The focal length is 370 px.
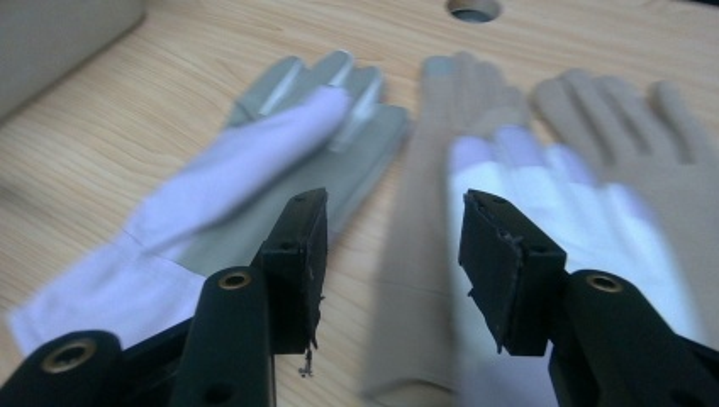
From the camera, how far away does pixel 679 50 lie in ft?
0.971

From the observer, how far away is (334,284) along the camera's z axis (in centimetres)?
20.3

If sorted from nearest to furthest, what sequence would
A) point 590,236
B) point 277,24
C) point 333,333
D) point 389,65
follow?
point 590,236 → point 333,333 → point 389,65 → point 277,24

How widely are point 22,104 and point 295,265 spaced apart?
335mm

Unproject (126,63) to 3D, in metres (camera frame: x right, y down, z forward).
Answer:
(-0.197, -0.118, 0.310)

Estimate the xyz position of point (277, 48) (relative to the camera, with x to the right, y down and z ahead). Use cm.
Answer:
(-7.0, -13.2, 31.3)

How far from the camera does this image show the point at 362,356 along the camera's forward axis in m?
0.183

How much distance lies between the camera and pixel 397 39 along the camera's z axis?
1.027 feet

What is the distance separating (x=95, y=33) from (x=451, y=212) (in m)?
0.328

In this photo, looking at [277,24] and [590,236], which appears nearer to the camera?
[590,236]

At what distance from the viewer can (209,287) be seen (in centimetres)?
6.8

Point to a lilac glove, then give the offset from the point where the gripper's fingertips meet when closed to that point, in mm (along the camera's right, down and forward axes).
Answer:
(584, 229), offset (93, 6, 54)

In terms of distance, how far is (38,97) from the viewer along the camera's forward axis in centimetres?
29.1

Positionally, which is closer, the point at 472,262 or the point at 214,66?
the point at 472,262

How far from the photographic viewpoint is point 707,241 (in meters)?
0.196

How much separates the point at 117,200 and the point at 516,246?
24.9cm

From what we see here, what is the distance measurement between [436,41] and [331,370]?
10.50 inches

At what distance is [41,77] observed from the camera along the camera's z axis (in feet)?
0.935
